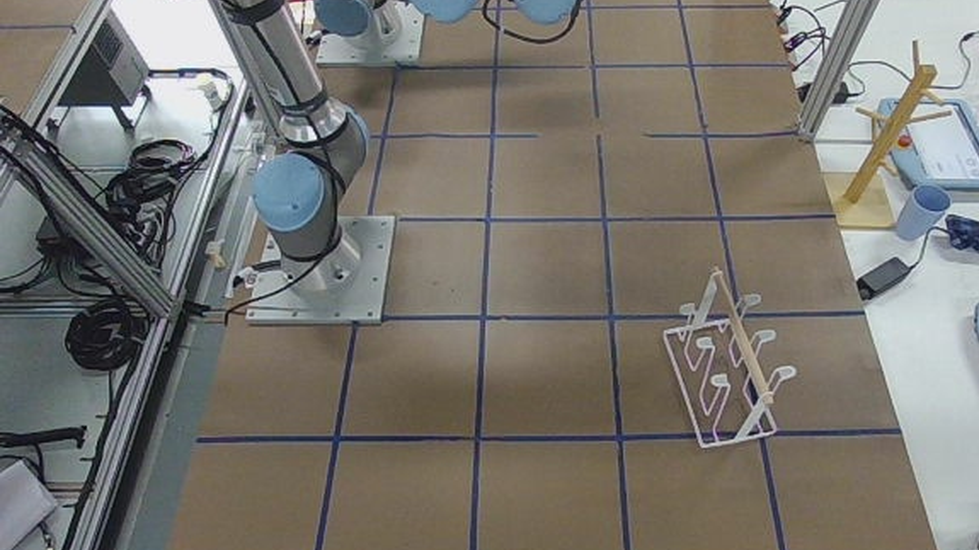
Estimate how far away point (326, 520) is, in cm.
99.8
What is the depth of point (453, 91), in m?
1.499
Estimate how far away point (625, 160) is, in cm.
138.5
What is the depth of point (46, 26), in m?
1.580
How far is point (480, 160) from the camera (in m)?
1.390
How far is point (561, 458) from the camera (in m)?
1.046
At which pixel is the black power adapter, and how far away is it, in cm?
(870, 283), 127.7 cm
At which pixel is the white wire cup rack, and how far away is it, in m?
(721, 385), 0.947 m
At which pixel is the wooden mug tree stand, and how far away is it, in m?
(869, 198), 1.400 m
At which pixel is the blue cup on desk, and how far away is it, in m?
(927, 205), 1.305 m
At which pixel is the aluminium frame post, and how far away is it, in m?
(831, 77), 1.268 m
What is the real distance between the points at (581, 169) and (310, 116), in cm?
57.3
